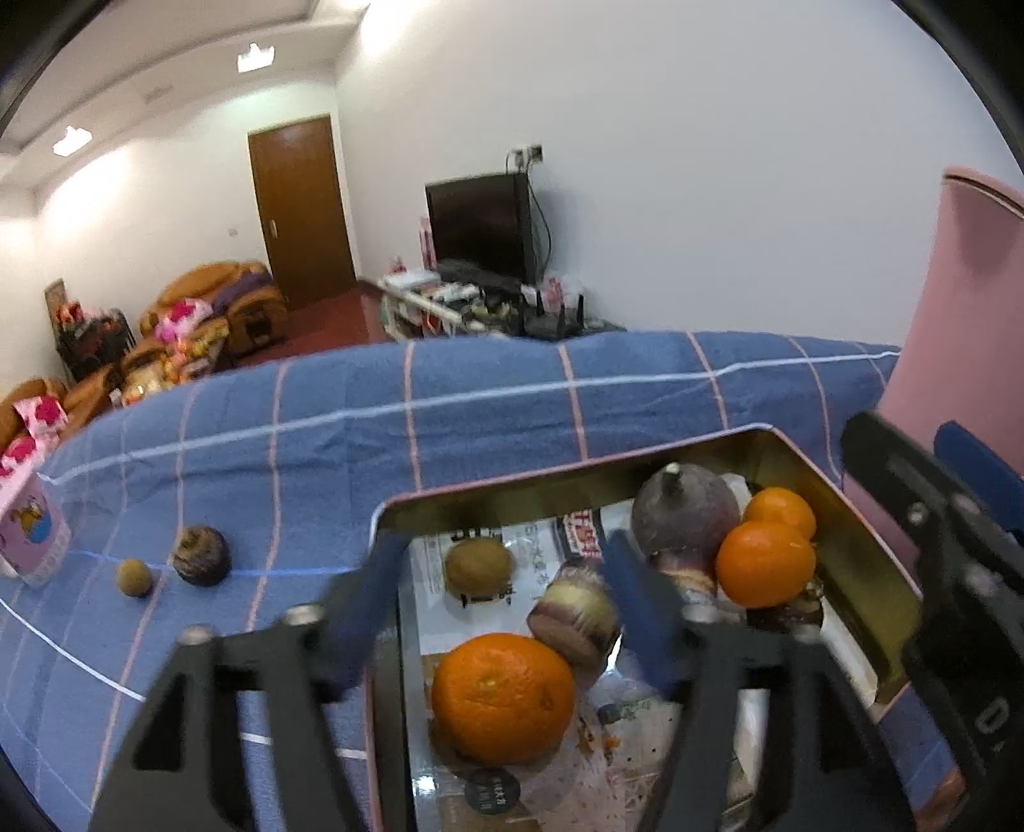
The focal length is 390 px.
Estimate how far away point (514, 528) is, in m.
0.182
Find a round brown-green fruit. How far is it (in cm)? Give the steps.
Position in the image: (478, 564)
Edge pixels: (444, 567), (512, 567)
Size in the image = 512 - 444 = 68 px
Real size ≈ 2.8 cm
Depth = focal length · real size / size in the image = 390 · 2.8 / 68 = 16.1 cm
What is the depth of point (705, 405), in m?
0.205
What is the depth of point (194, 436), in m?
0.213
